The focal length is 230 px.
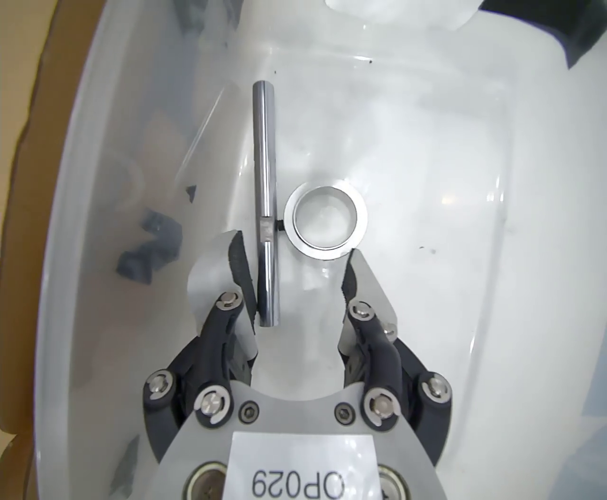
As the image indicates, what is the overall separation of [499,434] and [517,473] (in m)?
0.04

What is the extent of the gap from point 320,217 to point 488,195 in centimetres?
11.2

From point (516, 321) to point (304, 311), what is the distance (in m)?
0.14

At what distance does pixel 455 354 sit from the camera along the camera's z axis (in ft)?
0.46

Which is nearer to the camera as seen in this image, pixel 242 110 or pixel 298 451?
pixel 298 451

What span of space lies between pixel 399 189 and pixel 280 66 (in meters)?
0.12

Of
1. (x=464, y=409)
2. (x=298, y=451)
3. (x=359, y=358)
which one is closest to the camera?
(x=298, y=451)

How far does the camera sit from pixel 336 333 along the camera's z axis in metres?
0.14

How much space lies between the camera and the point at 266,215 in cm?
13.5

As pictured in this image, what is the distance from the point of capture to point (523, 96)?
14.3 centimetres

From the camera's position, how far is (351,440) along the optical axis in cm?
5.3

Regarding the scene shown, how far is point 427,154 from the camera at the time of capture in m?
0.14

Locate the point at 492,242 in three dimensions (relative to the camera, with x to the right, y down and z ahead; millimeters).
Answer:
(132, -8, 142)

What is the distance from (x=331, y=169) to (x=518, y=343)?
0.17m

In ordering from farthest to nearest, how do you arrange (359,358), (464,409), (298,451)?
(464,409) → (359,358) → (298,451)

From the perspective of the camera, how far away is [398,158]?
145mm

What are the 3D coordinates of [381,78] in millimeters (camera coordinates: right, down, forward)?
(60, -118, 146)

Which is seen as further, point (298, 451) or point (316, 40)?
point (316, 40)

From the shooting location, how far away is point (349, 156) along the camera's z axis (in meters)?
0.14

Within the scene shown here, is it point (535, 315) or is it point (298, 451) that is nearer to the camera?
point (298, 451)

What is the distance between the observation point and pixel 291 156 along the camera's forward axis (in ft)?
0.48

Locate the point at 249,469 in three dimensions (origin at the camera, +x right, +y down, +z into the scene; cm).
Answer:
(-1.0, 4.9, 4.9)
